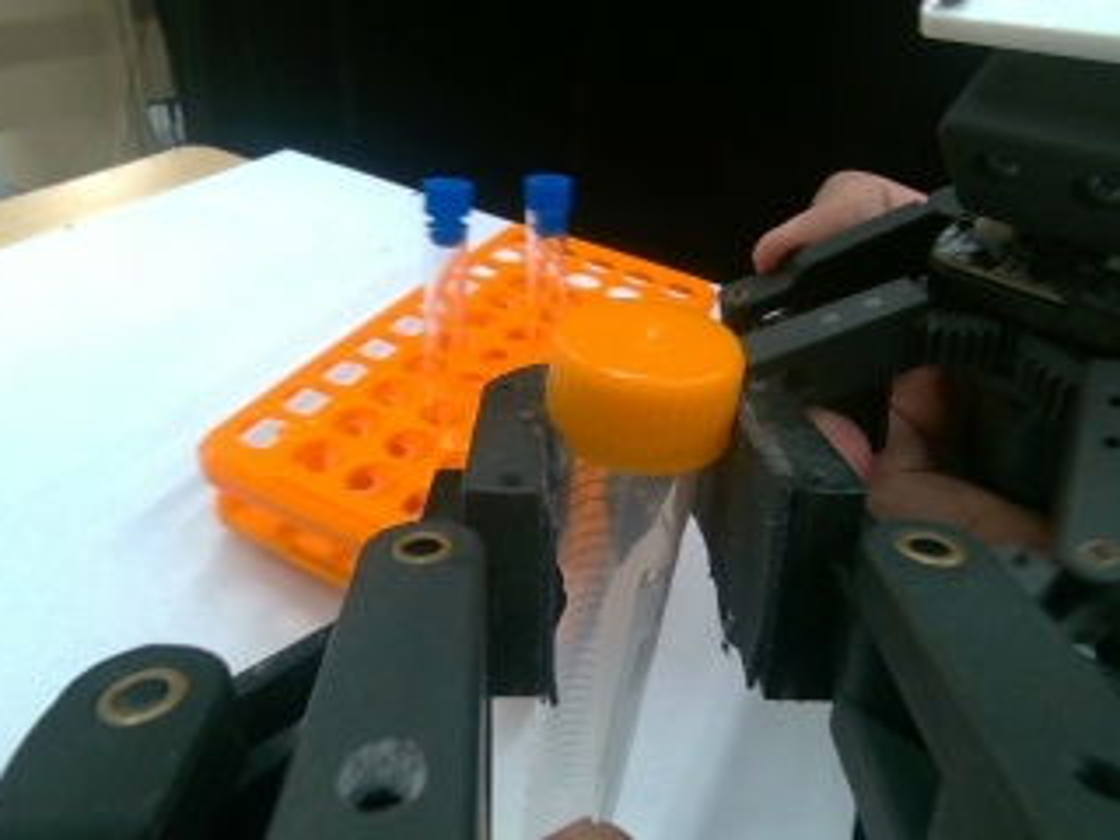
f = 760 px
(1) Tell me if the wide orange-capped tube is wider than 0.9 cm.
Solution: yes
